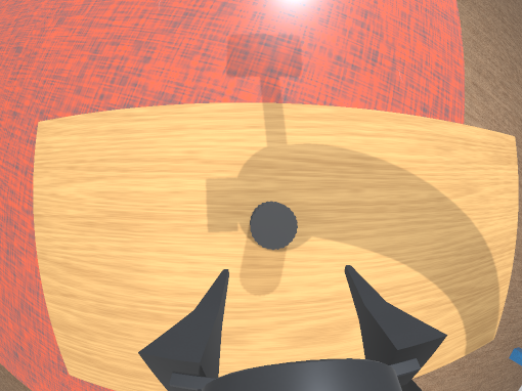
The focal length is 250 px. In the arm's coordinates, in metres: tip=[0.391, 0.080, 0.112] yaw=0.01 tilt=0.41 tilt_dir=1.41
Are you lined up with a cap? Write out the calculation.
Cap: at (273, 225)
Spot straight below the gripper: (275, 245)
Offset right in the image ≈ -0.004 m
Offset up in the image ≈ 0.021 m
Image right, in the arm's axes = (cos(yaw), sin(yaw)) = (cos(0.01), sin(0.01)) = (1.000, 0.010)
Image up, in the arm's axes = (-sin(yaw), cos(yaw)) = (-0.010, 1.000)
Move = offset right × image right + offset up × image up = -0.004 × (1.000, 0.010) + 0.021 × (-0.010, 1.000) = (-0.004, 0.021) m
New position = tip + move = (0.391, 0.080) + (-0.004, 0.021) = (0.387, 0.101) m
Length of the move = √((-0.004)² + 0.021²) = 0.021 m
Lined up (within 0.02 m)? 0.021 ≥ 0.02, so no
